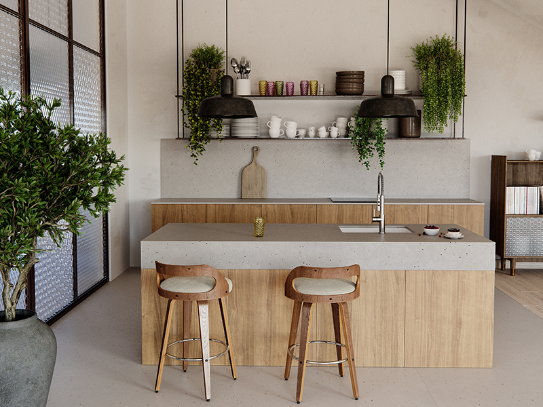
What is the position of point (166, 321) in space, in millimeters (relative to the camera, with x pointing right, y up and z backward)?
(-638, -717, -2980)

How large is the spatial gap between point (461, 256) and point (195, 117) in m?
3.38

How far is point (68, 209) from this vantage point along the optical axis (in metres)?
2.31

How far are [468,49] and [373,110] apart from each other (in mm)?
3340

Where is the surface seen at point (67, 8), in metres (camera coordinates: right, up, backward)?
(-1.86, 1.78, -4.46)

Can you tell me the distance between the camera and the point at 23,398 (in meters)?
2.34

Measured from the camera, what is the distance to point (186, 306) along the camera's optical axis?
3.22m

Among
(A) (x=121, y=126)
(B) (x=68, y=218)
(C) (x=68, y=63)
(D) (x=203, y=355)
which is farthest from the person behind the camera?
(A) (x=121, y=126)

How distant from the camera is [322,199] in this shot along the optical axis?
585 centimetres

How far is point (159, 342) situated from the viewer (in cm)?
333

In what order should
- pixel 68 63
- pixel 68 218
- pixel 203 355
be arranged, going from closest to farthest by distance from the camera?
pixel 68 218, pixel 203 355, pixel 68 63

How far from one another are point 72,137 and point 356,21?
4.33 meters

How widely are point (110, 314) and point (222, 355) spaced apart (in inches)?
61.5

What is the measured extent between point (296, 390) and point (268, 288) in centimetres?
67

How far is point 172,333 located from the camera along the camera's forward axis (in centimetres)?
334

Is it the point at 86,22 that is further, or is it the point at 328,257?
the point at 86,22

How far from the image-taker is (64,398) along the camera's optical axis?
2893 mm

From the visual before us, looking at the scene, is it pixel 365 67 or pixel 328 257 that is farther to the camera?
pixel 365 67

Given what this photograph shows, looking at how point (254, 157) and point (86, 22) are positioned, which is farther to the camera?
point (254, 157)

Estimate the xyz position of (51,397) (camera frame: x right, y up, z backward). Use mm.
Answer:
(-1297, -1149, -2893)

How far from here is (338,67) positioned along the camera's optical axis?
589cm

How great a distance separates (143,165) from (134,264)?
1263 millimetres

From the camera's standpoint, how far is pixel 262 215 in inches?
218
